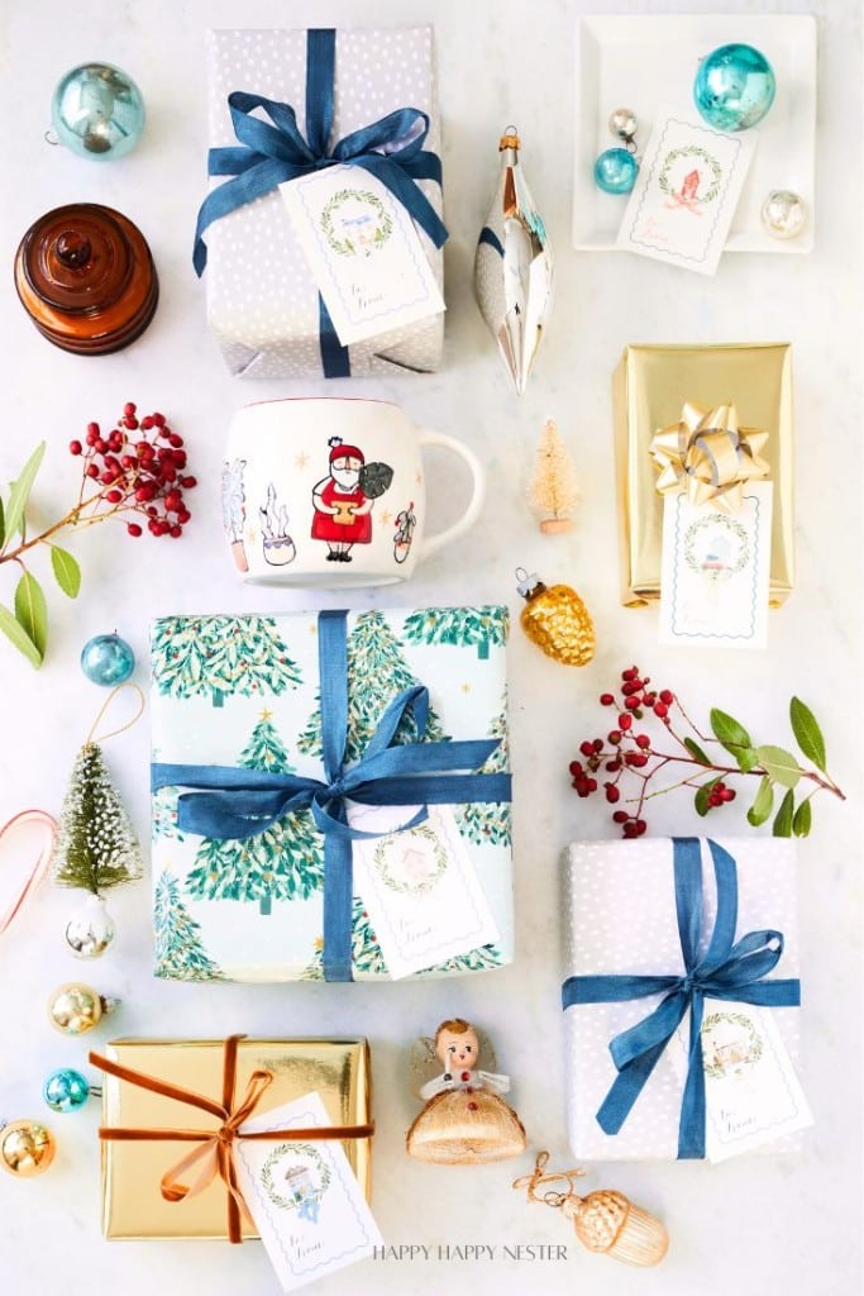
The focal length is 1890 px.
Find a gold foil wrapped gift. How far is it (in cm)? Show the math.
Pixel: (205, 1130)
Edge pixels: (104, 1175), (368, 1053)
Size in pixels = sqrt((368 - 104)^2 + (1175 - 1053)^2) = 291 px
Real size ≈ 14.8 cm
Depth = focal length * real size / size in pixels = 1890 * 14.8 / 291 = 96.1 cm
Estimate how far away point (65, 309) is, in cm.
99.8
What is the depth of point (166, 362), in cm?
103.6
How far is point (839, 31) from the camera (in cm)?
104.0
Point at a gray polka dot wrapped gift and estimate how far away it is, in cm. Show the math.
Pixel: (297, 144)
Edge pixels: (305, 375), (328, 31)
Size in pixels = sqrt((328 - 305)^2 + (375 - 31)^2) = 345 px
Real size ≈ 17.6 cm
Depth = focal length * real size / size in pixels = 1890 * 17.6 / 345 = 96.4 cm
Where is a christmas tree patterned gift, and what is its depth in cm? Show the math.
Pixel: (281, 741)
Edge pixels: (162, 973), (449, 608)
Size in pixels = sqrt((449 - 162)^2 + (973 - 608)^2) = 464 px
Real size ≈ 23.1 cm
Depth = focal length * real size / size in pixels = 1890 * 23.1 / 464 = 94.1 cm
